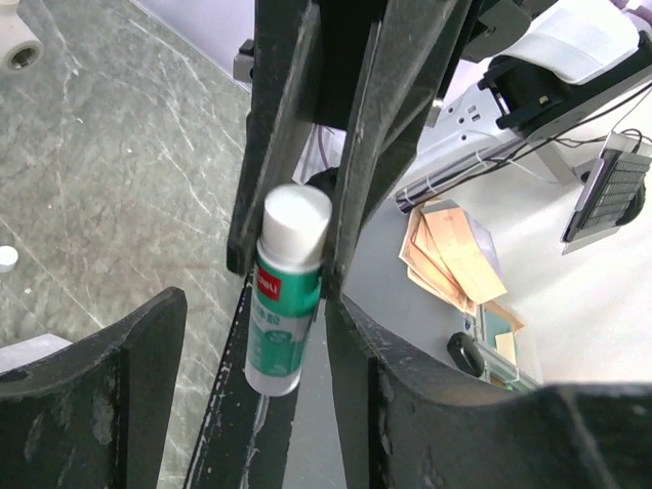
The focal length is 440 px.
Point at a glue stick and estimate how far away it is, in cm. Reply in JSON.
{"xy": [296, 217], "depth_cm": 10.7}
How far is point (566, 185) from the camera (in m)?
0.854
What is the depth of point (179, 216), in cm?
58.0
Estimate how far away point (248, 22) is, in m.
0.735
